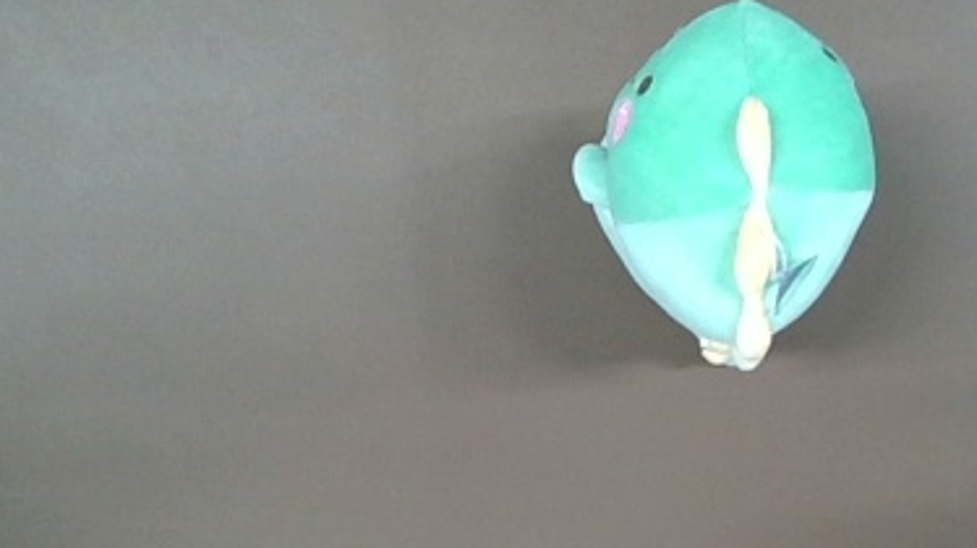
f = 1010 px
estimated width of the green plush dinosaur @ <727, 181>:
109 mm
